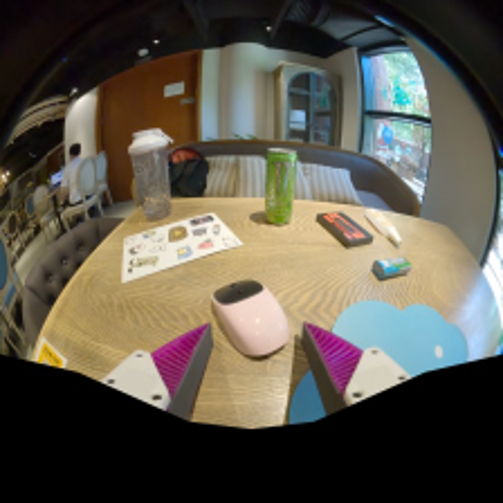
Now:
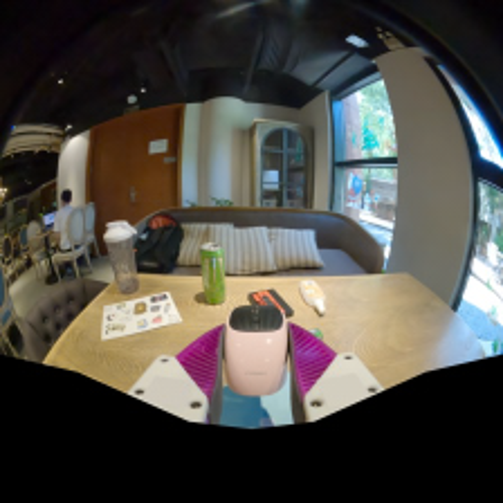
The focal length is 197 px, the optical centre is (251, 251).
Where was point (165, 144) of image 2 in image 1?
[181, 87]
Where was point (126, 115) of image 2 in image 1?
[138, 66]
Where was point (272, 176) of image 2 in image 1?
[299, 116]
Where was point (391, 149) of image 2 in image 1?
[423, 110]
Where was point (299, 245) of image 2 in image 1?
[337, 182]
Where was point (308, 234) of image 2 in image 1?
[344, 173]
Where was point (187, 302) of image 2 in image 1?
[242, 222]
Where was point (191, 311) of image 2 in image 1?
[252, 232]
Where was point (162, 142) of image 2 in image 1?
[179, 85]
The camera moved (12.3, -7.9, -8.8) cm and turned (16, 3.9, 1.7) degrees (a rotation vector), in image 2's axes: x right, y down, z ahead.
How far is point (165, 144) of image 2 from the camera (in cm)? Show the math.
Same point in image 1: (181, 87)
Lens distortion: too large to triangulate
Depth by eye ≈ 248.3 cm
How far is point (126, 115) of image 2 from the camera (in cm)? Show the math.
Same point in image 1: (138, 66)
Lens distortion: too large to triangulate
Depth by eye ≈ 212.8 cm
